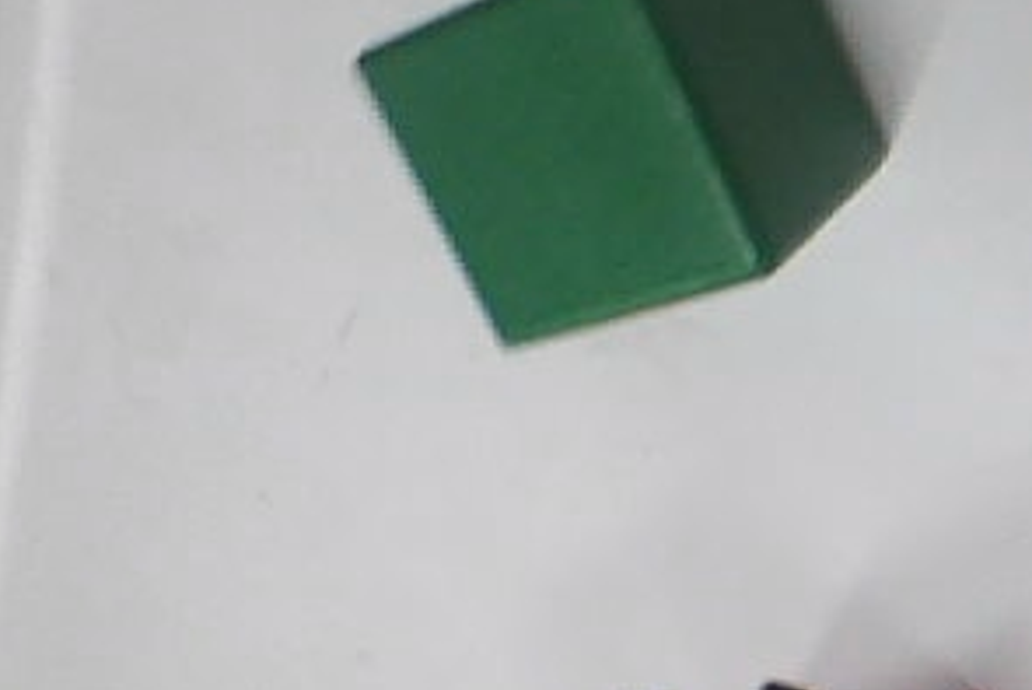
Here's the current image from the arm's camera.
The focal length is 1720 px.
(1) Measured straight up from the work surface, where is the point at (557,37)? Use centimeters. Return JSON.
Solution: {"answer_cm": 4.9}
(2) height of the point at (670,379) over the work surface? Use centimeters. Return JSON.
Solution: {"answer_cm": 0.0}
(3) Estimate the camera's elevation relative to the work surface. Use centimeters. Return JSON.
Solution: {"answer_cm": 22.9}
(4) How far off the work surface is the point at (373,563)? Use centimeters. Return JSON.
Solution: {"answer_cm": 0.0}
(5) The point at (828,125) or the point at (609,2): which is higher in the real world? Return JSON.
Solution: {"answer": "point at (609,2)"}
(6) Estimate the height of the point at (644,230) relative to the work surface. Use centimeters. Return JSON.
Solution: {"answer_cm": 4.8}
